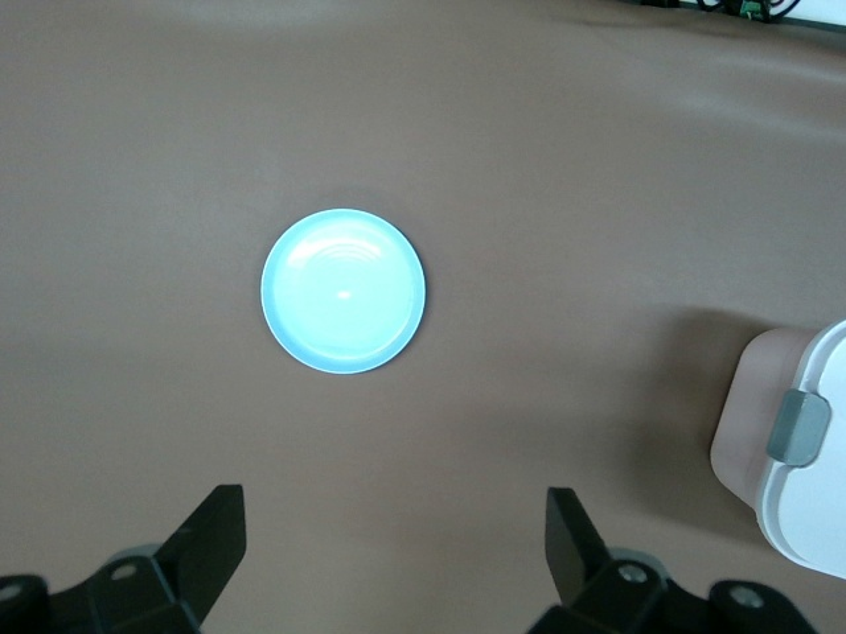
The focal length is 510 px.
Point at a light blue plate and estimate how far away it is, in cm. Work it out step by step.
Position in the image: (341, 278)
Opposite edges: (343, 209), (343, 373)
Apparent size = 373 - 209 = 164 px
Physical size ≈ 18.6 cm
Distance from the camera = focal length * physical size / apparent size = 510 * 18.6 / 164 = 57.8 cm
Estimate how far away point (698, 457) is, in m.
0.604
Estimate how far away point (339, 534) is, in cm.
61.5
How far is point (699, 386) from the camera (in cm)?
59.8
